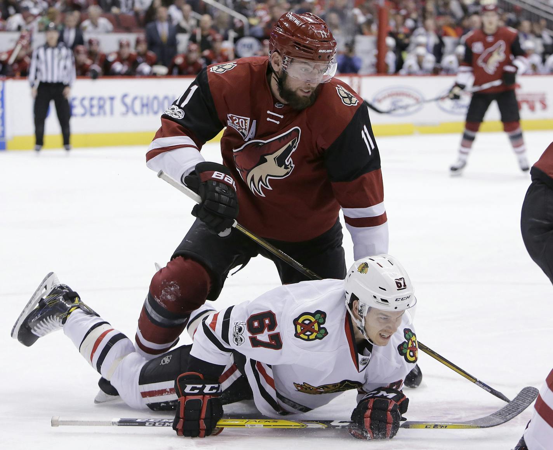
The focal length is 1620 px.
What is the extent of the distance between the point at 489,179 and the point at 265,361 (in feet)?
34.9

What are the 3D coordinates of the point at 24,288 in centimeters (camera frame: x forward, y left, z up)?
(709, 111, -28)

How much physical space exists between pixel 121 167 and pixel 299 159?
1056cm

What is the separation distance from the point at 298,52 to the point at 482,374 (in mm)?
1392

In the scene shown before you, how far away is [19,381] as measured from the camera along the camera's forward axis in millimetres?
5000

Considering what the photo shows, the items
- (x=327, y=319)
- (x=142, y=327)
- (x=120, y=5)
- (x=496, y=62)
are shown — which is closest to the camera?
(x=327, y=319)

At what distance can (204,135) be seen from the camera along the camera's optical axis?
4.97 metres

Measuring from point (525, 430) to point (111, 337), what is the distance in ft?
5.36

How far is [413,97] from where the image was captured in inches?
862

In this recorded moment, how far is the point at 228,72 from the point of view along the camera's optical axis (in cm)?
482

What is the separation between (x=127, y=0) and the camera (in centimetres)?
2187

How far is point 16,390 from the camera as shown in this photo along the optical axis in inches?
192

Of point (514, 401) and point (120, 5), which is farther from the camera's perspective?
point (120, 5)

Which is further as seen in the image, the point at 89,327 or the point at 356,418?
the point at 89,327

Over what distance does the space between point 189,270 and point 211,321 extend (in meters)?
0.53

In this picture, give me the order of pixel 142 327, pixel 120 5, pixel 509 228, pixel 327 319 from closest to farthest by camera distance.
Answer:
pixel 327 319 < pixel 142 327 < pixel 509 228 < pixel 120 5

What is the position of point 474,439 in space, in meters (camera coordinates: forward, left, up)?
(4.29, -0.53, -0.57)

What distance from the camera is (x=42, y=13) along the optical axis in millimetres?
20406

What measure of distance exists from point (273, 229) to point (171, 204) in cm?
647

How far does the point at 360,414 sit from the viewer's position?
4145mm

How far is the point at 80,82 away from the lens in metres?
17.9

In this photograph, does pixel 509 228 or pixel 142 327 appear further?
pixel 509 228

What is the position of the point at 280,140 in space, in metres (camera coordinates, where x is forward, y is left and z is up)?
(4.76, -0.01, 0.25)
